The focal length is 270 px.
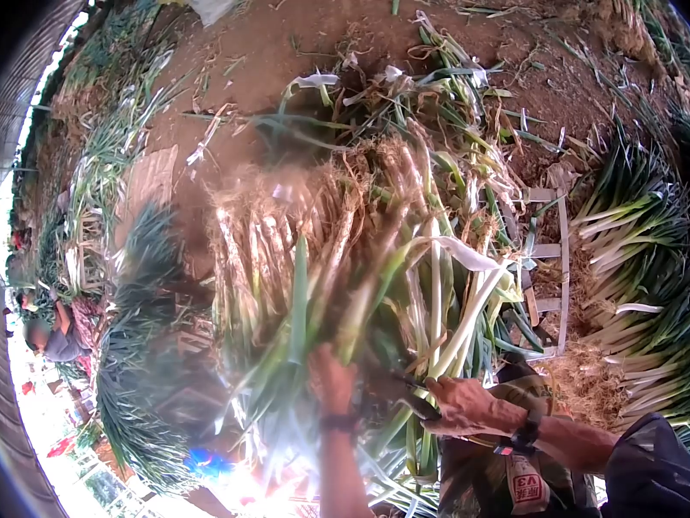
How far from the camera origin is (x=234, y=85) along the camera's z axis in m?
1.118

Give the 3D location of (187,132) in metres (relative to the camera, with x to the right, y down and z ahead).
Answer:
(-0.912, -0.724, 1.201)

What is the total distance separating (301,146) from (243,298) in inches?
27.25

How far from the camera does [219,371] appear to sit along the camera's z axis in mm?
764

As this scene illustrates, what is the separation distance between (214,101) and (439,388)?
5.159 ft

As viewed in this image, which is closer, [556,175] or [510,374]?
[510,374]

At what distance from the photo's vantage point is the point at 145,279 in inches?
44.07

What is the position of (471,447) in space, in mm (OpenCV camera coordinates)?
(264, 402, 412)

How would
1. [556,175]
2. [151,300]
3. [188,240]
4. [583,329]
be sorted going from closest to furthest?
[583,329], [556,175], [151,300], [188,240]

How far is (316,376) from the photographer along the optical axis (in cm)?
47.9

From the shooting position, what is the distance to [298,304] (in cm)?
58.1

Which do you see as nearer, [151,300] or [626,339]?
[626,339]

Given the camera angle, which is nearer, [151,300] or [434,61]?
[434,61]

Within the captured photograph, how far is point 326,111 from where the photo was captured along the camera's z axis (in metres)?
0.994

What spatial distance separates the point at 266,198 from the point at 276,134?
0.622 m

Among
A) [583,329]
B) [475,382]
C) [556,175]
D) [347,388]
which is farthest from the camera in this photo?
[556,175]

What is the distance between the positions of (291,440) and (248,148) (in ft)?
3.834

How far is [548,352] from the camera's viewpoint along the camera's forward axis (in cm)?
62.7

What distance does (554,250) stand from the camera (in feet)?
2.044

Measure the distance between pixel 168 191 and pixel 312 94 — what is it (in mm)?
952

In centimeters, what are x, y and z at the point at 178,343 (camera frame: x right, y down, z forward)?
(-84.6, 40.8, 109.4)

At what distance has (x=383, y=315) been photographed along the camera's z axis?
0.532 m

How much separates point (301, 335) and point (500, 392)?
52.2 centimetres
